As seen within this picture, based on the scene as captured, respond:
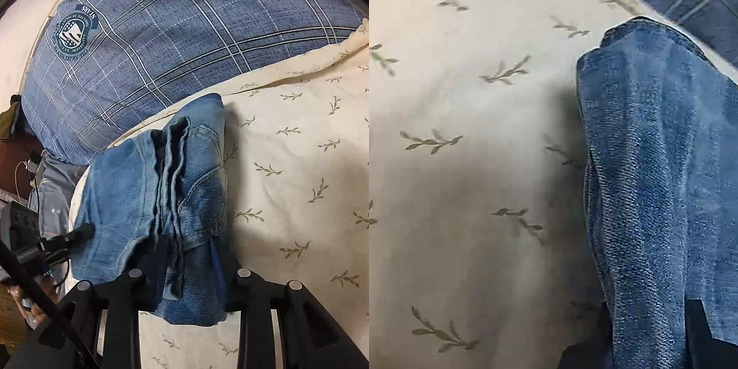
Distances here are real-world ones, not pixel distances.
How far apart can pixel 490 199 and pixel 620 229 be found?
79mm

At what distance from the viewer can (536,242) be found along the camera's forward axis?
0.178 metres

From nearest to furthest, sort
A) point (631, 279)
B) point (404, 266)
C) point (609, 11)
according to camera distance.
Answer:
point (631, 279) < point (404, 266) < point (609, 11)

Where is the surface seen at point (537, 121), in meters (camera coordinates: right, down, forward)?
(-0.009, -0.032, 0.197)

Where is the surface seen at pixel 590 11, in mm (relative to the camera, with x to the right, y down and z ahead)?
(20, -115, 237)

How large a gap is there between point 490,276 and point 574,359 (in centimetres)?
7.8

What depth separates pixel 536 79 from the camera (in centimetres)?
20.3

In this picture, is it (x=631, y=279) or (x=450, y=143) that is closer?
(x=631, y=279)

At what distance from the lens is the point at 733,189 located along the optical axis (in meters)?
0.156

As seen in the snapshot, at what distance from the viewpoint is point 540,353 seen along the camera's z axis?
0.528ft

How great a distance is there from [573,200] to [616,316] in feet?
0.329

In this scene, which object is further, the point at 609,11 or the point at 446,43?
the point at 609,11

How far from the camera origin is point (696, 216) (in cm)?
13.2

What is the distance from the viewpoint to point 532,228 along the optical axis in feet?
0.587

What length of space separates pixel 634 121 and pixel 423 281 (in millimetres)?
101

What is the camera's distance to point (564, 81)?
0.702ft

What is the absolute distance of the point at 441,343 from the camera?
14.1 centimetres

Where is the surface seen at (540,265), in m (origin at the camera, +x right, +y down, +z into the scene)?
(-0.007, 0.037, 0.175)

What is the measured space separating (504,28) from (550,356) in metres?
0.167

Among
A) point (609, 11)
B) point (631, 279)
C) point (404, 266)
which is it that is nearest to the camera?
point (631, 279)

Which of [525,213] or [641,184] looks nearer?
[641,184]

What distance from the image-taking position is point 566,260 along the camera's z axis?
18.3 cm
